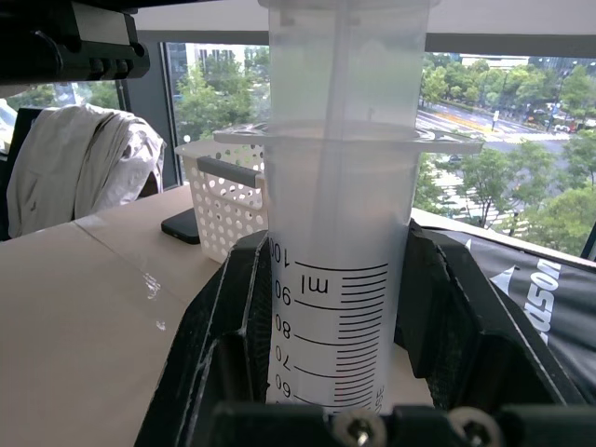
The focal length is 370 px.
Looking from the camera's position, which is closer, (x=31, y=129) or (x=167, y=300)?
(x=167, y=300)

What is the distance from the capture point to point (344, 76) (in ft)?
0.24

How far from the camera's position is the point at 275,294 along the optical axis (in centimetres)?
9.1

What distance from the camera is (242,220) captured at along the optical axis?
1.111 feet

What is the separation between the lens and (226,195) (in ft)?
1.11

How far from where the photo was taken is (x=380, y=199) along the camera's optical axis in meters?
0.08

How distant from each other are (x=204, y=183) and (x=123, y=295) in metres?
0.14

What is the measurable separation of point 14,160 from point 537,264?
1.09 meters

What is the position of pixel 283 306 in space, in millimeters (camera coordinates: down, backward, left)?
(20, -90, 2)

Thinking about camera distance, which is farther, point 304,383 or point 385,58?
point 304,383

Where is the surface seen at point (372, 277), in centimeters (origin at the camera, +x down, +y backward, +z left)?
(1.2, -8.3, -1.8)

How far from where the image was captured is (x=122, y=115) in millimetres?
837

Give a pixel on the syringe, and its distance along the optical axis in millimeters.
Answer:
[335,278], 82 millimeters

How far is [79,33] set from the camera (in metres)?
0.08

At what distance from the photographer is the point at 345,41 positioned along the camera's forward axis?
0.07m

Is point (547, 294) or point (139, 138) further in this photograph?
point (139, 138)

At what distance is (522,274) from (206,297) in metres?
0.33

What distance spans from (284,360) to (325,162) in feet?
0.17
